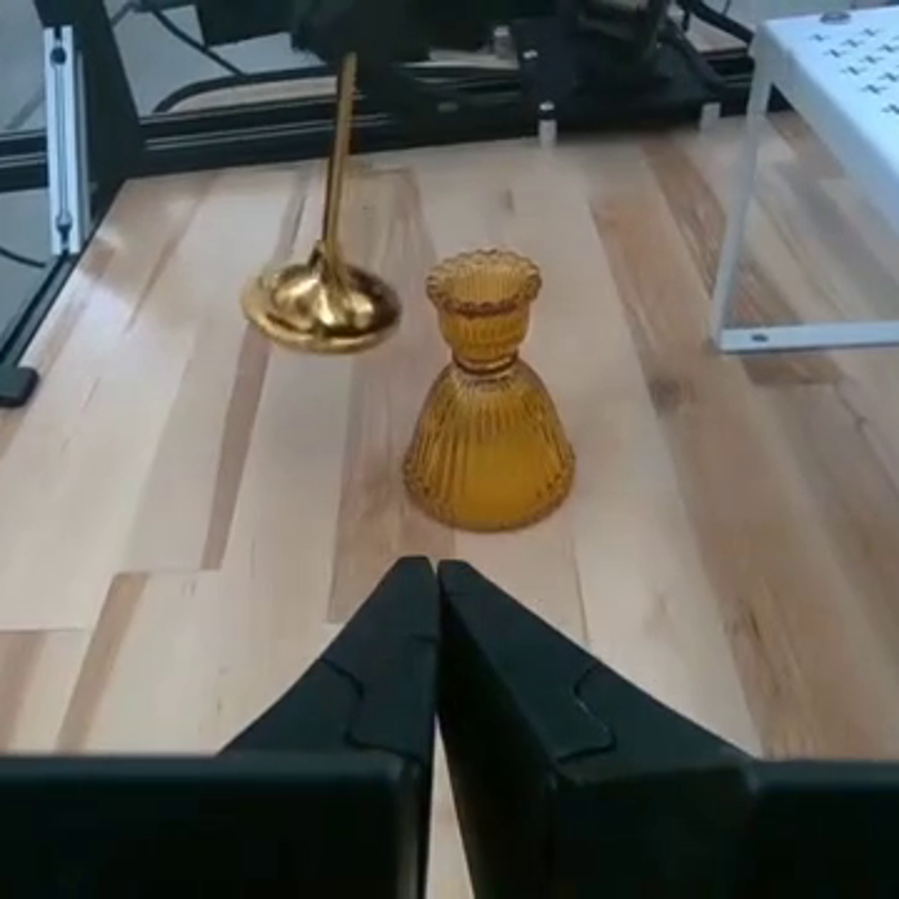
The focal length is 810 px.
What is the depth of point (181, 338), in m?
0.431
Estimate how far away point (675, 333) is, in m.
0.380
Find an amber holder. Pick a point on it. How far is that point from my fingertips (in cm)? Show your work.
Where the fingertips would meet: pixel (434, 593), depth ≈ 10.9 cm
Amber holder: pixel (488, 398), depth ≈ 30.0 cm
Forward = object depth − fingertip depth = 30.0 − 10.9 = 19.1 cm
Right of the fingertips ≈ 3.8 cm
Down from the fingertips ≈ -3.9 cm
Distance = √(forward² + right² + down²) = √(19.1² + 3.8² + (-3.9)²) = 19.9 cm
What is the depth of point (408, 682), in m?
0.070
